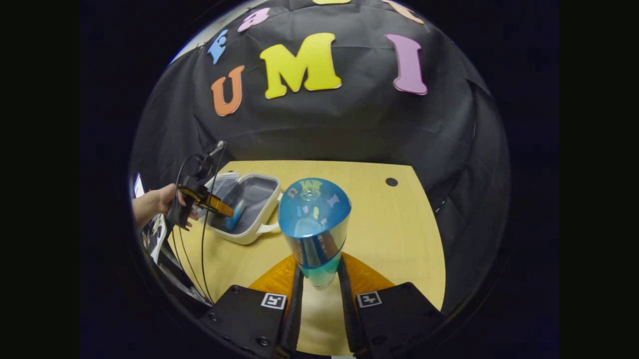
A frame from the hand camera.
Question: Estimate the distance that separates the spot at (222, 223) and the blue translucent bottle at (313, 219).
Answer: 51.7 centimeters

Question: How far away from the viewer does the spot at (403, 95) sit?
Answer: 50.2 centimeters

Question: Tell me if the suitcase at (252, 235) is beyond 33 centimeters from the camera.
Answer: yes

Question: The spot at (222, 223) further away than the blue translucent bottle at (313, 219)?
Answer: yes

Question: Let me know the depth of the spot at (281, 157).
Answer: 90.5 centimeters

